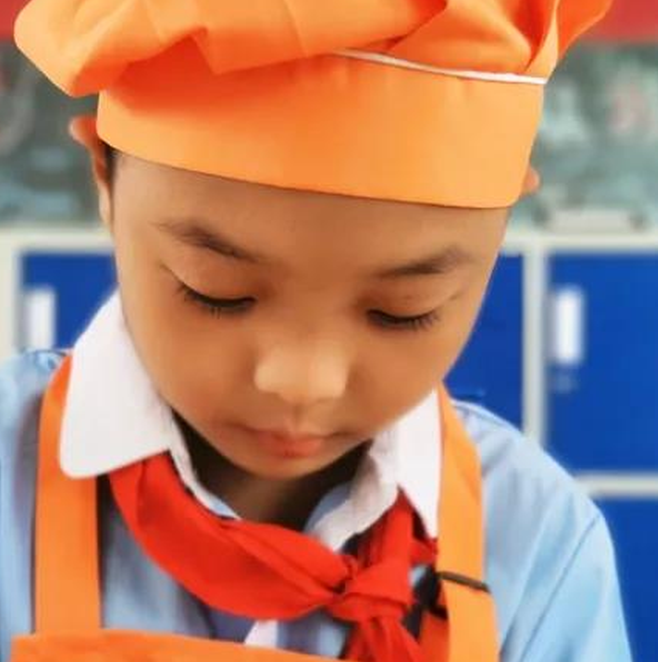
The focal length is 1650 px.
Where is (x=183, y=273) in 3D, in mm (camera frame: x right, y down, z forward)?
(-59, -23, 668)

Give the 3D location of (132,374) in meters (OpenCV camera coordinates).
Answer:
(-0.10, 0.02, 0.83)

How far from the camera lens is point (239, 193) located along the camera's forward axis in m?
0.66

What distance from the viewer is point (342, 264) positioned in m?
0.65

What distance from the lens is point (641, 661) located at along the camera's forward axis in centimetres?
229

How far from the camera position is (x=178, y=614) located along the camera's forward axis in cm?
84

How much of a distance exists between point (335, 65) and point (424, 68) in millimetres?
37

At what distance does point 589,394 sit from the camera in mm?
2264

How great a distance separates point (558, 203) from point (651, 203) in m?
0.15

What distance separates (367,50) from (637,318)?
165cm

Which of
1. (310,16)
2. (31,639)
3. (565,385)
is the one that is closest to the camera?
(310,16)

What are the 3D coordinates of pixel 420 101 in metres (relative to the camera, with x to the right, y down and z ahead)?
(0.04, -0.09, 0.67)

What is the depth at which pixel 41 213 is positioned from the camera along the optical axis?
2500mm

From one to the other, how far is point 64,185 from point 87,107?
130mm

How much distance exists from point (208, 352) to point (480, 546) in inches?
9.5

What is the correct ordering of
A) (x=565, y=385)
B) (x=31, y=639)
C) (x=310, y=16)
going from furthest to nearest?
1. (x=565, y=385)
2. (x=31, y=639)
3. (x=310, y=16)

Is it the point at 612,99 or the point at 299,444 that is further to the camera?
the point at 612,99

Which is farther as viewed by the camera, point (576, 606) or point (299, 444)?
point (576, 606)

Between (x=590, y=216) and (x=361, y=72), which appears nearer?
(x=361, y=72)

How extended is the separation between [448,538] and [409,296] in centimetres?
22

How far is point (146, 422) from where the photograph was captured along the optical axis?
2.70 ft

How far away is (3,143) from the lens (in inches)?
97.8

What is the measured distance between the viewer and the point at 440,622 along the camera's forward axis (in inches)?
33.0
